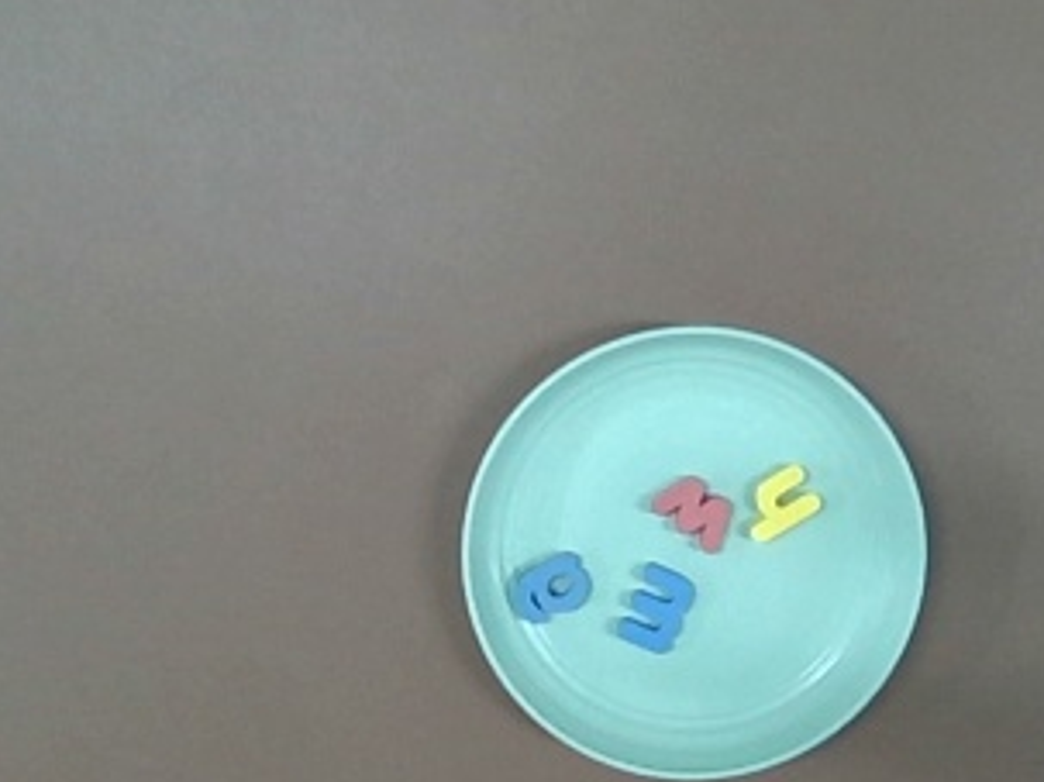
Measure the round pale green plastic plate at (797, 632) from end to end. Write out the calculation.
Actual span ≈ 19.9 cm
Edge pixels: (463, 552), (925, 552)
Span in the image = 925 - 463 = 462 px
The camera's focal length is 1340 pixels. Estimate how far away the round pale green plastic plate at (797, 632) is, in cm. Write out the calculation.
Depth = focal length × actual span / span in the image = 1340 × 19.9 / 462 = 57.7 cm
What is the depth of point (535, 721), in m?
0.617
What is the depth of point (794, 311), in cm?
58.3
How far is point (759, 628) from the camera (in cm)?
59.9
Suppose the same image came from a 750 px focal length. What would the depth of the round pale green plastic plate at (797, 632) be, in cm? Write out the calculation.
Depth = focal length × actual span / span in the image = 750 × 19.9 / 462 = 32.3 cm
